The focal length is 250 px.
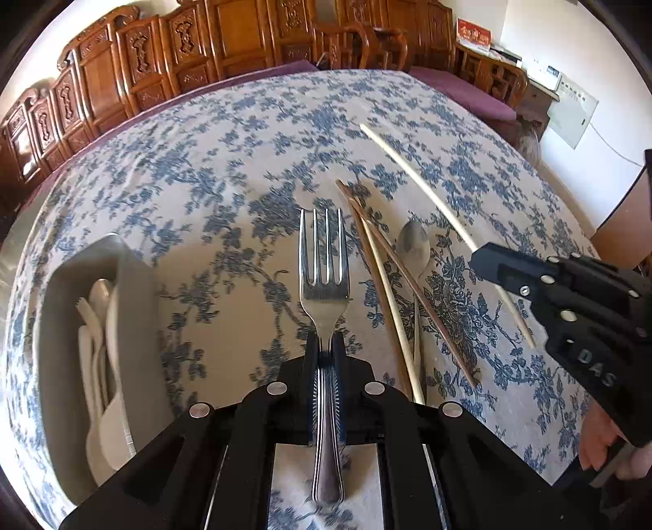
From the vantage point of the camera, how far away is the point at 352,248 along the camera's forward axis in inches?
7.78

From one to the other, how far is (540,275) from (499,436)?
0.12m

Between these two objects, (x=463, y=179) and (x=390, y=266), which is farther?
(x=463, y=179)

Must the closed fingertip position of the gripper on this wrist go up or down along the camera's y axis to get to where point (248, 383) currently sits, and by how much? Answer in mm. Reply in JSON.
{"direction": "down", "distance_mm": 35}

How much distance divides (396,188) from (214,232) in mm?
179

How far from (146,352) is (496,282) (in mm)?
222

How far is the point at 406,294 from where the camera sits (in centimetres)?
17.9

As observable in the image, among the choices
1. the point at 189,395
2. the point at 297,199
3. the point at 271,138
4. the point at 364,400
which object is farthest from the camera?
the point at 271,138

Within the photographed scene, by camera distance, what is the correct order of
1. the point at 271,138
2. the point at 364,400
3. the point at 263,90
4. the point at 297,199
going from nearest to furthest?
the point at 364,400 < the point at 297,199 < the point at 271,138 < the point at 263,90

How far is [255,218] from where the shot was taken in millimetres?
213

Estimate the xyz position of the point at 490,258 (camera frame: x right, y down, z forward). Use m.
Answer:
(0.091, -0.010, 0.117)

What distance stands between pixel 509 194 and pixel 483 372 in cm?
23.2

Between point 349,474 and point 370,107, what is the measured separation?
454mm

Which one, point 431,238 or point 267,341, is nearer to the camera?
point 267,341

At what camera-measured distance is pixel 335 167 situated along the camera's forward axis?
248mm

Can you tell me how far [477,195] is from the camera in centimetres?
23.6

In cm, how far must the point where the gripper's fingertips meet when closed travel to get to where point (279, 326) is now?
4.8

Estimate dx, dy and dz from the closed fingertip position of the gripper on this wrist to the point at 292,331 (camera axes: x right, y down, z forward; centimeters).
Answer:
(-2.2, 0.2, 3.5)

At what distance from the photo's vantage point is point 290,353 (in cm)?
15.9

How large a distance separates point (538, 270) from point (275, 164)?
257mm

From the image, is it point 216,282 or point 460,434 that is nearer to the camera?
point 460,434

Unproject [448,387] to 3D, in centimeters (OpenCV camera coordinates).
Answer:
(8.4, 7.5, 14.5)

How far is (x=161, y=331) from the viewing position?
16.2 centimetres

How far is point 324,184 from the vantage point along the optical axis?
0.770 ft

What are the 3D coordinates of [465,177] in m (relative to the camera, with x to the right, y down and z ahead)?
(0.167, -0.119, 0.250)

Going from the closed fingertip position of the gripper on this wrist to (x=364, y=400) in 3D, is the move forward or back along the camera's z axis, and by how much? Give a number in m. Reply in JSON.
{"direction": "back", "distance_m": 0.055}

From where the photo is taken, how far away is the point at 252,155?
0.858 feet
